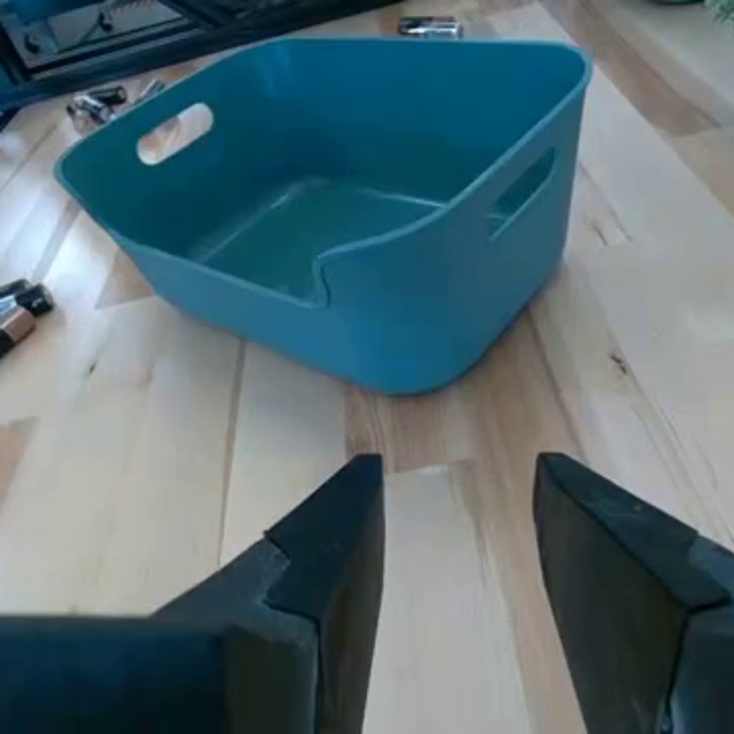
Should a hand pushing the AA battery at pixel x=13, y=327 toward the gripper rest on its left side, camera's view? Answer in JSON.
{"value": "yes"}
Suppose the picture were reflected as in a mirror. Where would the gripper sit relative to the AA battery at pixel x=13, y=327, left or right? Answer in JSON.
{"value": "left"}
